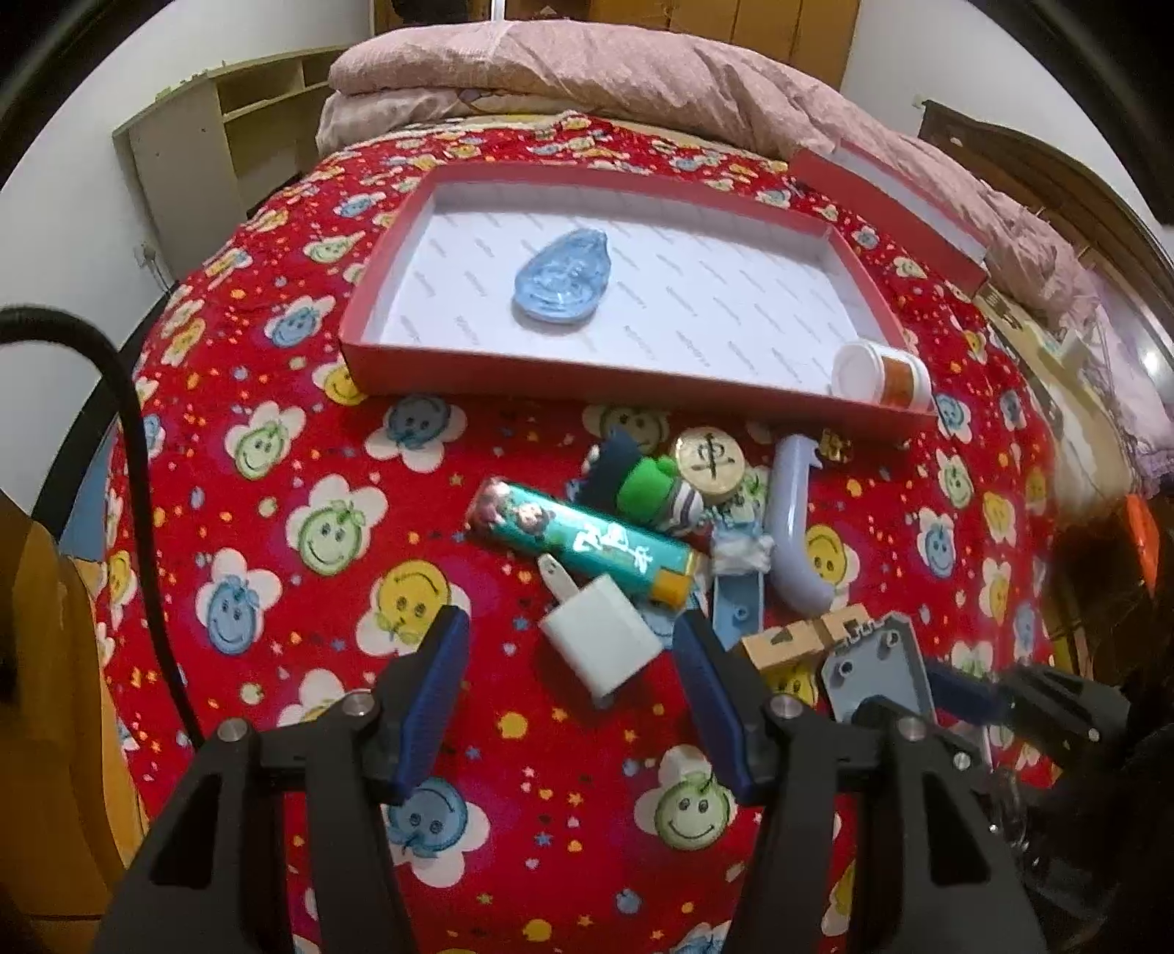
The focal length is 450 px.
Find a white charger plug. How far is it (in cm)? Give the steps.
Location: (599, 635)
Edges: (552, 645), (621, 591)
Size in the image = √((621 - 552)² + (645 - 591)²) = 88 px
True size ≈ 2.5 cm
Depth = focal length × true size / size in the image = 450 × 2.5 / 88 = 12.8 cm
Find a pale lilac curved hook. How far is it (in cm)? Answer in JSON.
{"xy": [789, 529], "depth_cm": 15.1}
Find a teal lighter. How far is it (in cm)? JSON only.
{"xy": [579, 539], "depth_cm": 15.0}
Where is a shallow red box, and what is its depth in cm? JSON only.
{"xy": [608, 374], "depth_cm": 15.8}
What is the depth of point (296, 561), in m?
0.15
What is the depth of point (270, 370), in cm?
17.8
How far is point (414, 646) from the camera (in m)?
0.14
